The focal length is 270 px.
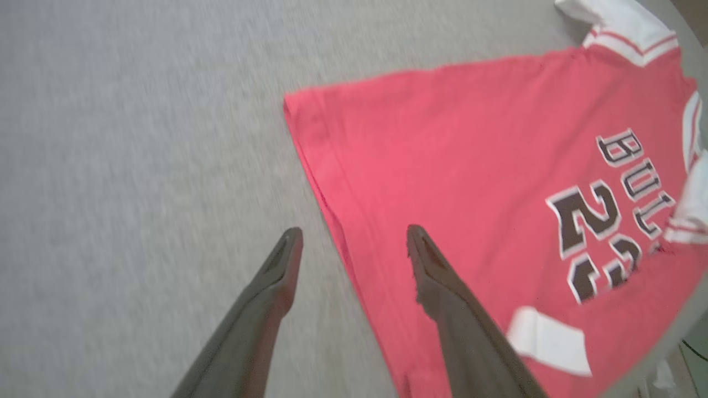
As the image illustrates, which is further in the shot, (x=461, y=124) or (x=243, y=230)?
(x=461, y=124)

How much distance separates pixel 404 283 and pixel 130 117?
168 millimetres

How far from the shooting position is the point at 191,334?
120mm

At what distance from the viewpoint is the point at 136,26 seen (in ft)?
0.49

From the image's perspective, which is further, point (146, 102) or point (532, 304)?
point (532, 304)

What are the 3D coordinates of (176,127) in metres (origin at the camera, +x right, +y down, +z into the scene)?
(-0.092, -0.043, 0.138)

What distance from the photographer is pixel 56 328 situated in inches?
4.25

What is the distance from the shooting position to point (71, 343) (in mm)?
108

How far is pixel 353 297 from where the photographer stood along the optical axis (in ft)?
0.46

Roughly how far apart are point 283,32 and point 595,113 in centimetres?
25.9

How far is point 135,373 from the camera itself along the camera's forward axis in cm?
11.2

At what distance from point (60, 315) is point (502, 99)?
0.28m

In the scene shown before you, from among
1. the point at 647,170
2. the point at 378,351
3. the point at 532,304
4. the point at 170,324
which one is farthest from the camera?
the point at 647,170

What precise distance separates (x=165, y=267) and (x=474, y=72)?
0.23 meters

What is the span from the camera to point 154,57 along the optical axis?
14.5 centimetres

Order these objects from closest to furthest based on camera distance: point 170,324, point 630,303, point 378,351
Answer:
point 170,324 < point 378,351 < point 630,303

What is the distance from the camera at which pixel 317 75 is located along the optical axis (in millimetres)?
165

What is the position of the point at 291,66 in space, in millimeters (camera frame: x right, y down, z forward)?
(-38, -88, 162)

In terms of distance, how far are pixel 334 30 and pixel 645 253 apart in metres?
0.29

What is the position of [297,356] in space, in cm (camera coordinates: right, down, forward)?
(-2.7, 7.1, 13.0)

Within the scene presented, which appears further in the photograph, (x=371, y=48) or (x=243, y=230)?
(x=371, y=48)

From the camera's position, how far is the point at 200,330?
0.12 m

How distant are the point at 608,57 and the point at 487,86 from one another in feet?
0.51
